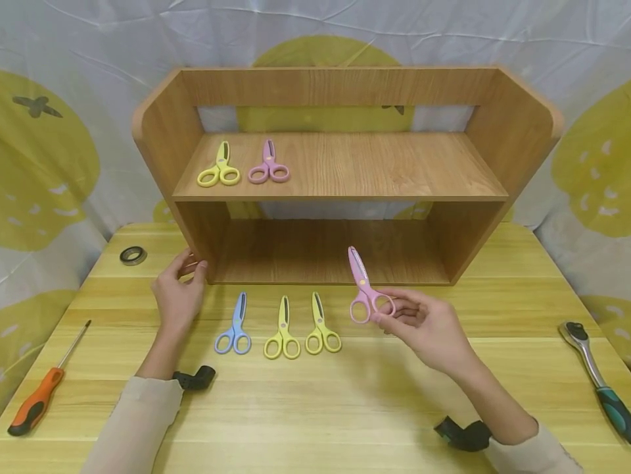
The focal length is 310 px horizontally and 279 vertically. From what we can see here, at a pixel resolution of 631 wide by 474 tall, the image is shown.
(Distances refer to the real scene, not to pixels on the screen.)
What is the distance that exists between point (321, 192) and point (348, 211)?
0.302 meters

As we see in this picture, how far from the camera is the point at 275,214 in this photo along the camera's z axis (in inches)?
29.45

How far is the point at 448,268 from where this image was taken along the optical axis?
2.162 feet

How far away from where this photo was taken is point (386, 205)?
2.382 feet

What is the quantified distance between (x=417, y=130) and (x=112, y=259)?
0.708 meters

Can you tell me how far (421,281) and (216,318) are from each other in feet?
1.353

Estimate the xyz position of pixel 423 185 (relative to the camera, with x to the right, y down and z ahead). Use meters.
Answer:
(0.157, -0.084, 0.457)

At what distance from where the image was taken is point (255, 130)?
0.580m

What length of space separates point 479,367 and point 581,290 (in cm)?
45.5

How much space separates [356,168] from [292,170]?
0.334 ft

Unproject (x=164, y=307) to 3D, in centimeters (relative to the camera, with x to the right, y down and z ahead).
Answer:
(-23.9, 12.3, 48.4)

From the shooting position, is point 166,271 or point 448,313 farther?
point 166,271

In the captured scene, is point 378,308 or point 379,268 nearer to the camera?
point 378,308

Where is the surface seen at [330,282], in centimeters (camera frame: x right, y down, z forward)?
(3.2, 10.4, 64.0)

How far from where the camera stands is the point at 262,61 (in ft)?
1.562

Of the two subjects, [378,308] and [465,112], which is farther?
[465,112]

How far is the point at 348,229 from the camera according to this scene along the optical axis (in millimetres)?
736

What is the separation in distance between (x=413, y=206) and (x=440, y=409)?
44.2 cm

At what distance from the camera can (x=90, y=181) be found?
63.1cm

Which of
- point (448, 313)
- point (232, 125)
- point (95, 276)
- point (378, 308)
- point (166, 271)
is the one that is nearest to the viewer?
point (448, 313)

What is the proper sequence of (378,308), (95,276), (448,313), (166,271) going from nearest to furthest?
(448,313) → (378,308) → (166,271) → (95,276)

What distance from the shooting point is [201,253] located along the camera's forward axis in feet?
1.845

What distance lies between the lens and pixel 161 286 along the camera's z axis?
49.5 cm
